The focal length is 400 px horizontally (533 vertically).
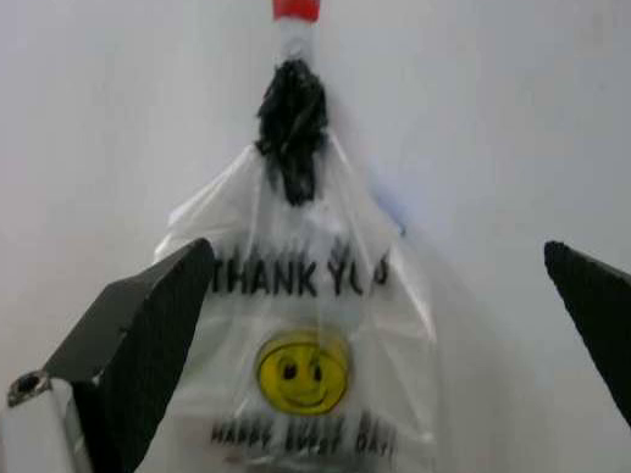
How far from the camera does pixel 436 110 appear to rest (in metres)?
0.428

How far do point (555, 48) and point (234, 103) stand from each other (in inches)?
14.28

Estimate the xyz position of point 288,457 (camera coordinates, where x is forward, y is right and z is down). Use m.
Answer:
(0.442, -0.029, 0.186)

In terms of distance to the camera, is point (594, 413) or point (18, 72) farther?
point (18, 72)

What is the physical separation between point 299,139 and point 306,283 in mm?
120

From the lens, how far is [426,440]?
36.0cm

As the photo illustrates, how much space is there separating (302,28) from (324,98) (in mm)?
75

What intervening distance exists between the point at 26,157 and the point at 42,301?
163 mm

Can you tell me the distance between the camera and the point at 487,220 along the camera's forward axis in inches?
16.35

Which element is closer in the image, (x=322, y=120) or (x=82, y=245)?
(x=322, y=120)

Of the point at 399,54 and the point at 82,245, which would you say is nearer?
the point at 399,54

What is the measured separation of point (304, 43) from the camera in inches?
18.53

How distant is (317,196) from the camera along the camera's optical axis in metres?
0.444

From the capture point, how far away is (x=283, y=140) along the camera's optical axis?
1.437 feet

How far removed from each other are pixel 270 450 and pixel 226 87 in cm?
33.2

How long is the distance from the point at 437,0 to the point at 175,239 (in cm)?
35.1

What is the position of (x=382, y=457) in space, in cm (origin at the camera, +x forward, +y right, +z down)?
(41.5, 7.2, 17.7)

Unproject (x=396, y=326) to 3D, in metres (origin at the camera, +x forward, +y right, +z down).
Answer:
(0.370, 0.077, 0.064)

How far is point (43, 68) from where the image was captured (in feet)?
1.946

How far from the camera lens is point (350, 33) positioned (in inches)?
17.88

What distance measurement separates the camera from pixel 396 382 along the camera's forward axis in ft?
1.271
